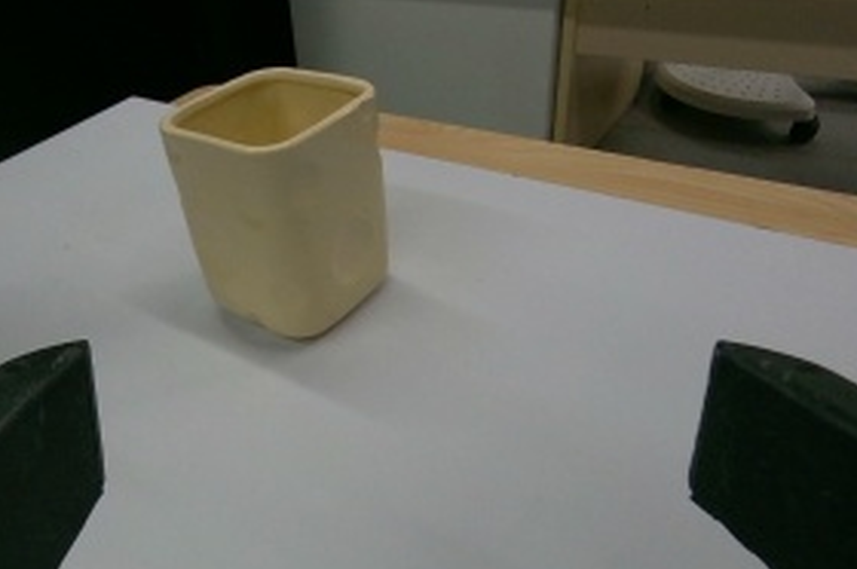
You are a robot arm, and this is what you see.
Input: Say the depth of the cup at (310,145). Report lengths in centimeters. No need to be exact. Answer in a sentence.
Output: Along the camera's viewing axis, the cup at (310,145) is 28 centimeters out.
Input: For a 3.9 centimeters opening, is the cup at (310,145) narrow enough? (Y/N)
Output: N
Input: Figure out the length of the cup at (310,145). Report lengths in centimeters. No need to be exact. Answer in a sentence.
Output: The longest side of the cup at (310,145) is approximately 14 centimeters.
